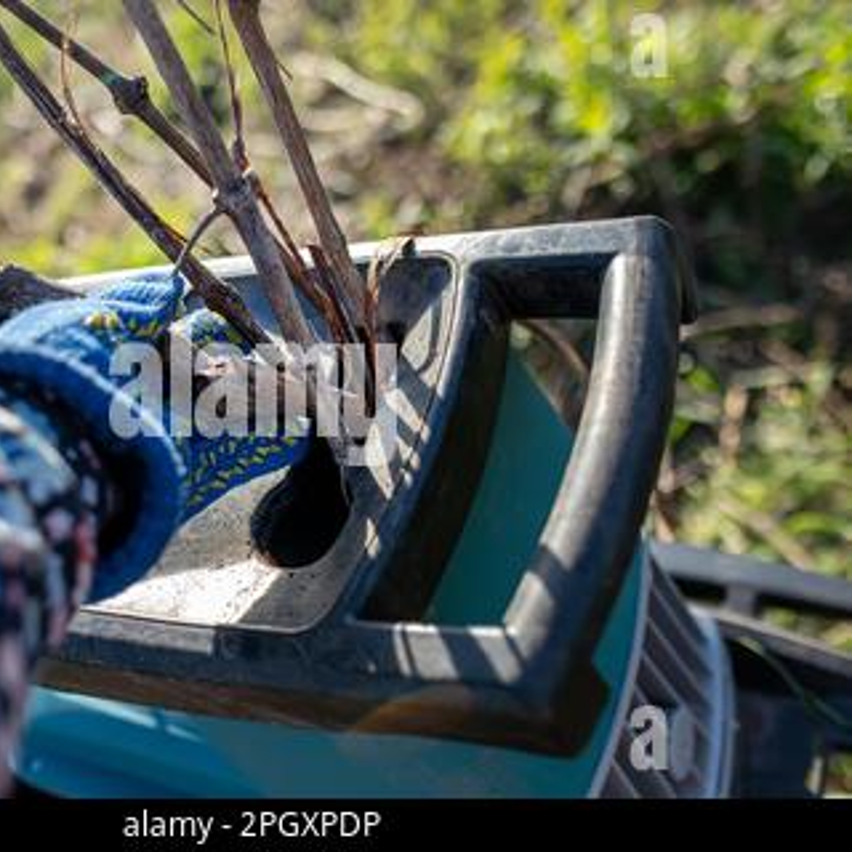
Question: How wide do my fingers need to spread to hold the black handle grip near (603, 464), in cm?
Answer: Maybe 3.7 cm.

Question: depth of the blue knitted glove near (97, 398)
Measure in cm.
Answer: Somewhere near 81.4 cm.

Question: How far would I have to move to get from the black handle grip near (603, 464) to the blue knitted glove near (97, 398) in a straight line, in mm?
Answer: approx 219 mm

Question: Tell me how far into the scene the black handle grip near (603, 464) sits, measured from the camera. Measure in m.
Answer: Close to 0.841 m.

